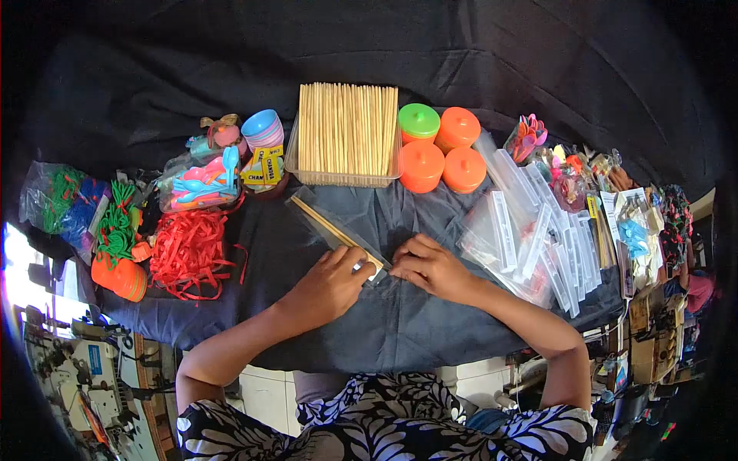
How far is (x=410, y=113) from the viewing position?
396mm

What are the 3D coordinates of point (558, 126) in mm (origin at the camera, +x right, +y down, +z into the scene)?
(512, -288, 436)

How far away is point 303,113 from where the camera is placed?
387 mm

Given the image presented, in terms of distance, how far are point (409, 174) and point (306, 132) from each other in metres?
0.197

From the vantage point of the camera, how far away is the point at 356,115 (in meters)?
0.393

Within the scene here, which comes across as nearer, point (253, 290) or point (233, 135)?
point (253, 290)

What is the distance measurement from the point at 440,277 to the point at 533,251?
8.59 inches

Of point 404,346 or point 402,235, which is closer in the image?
point 404,346

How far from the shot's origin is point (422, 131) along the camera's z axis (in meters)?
0.401

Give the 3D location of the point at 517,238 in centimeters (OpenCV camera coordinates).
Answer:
(28.9, 1.1, 39.5)

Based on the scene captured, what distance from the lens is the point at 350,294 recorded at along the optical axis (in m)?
0.295

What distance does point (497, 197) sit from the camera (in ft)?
1.345

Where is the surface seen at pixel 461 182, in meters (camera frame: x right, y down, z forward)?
(0.172, -0.093, 0.409)

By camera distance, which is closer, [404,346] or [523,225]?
[404,346]

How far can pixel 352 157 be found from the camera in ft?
1.302

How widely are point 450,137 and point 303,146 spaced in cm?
27.5

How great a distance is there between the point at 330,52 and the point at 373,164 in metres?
0.214

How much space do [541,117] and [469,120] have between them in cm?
26.0

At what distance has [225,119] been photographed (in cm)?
35.4

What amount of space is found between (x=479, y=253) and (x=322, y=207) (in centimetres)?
28.4

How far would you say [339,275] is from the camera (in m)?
0.292
